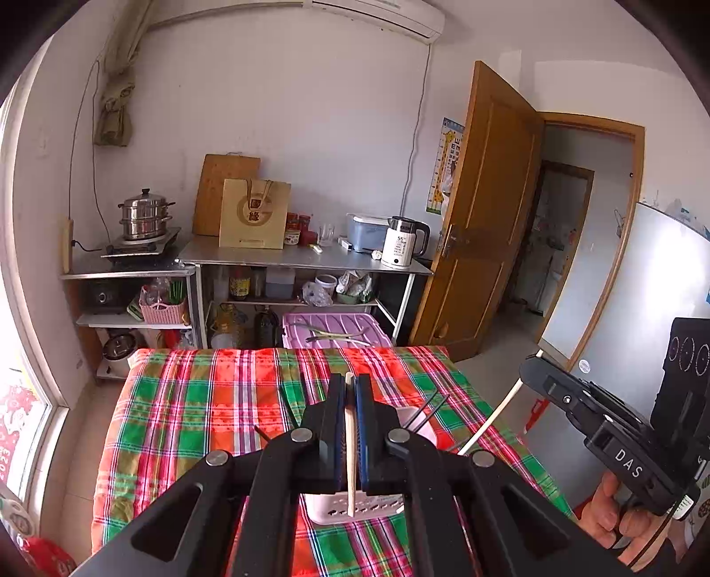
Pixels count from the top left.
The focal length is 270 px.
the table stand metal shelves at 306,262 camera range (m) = 1.16
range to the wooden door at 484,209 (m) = 1.33
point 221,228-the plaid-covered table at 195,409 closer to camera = plaid-covered table at 195,409
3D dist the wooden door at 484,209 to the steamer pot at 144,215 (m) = 1.72
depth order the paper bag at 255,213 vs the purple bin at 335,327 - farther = purple bin
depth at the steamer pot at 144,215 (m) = 0.89
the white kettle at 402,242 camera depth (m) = 1.24
